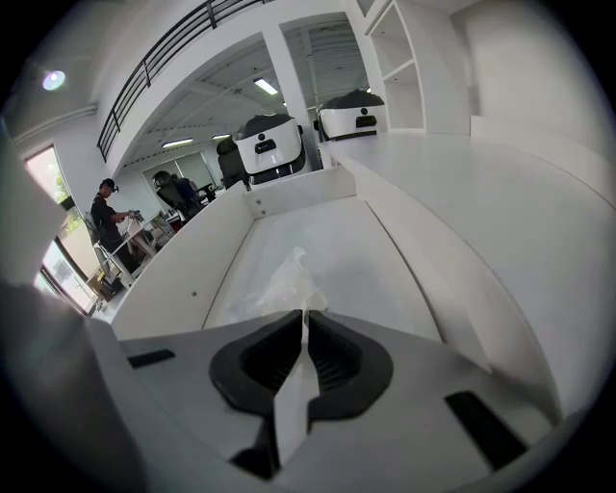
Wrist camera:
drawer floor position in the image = (337, 241)
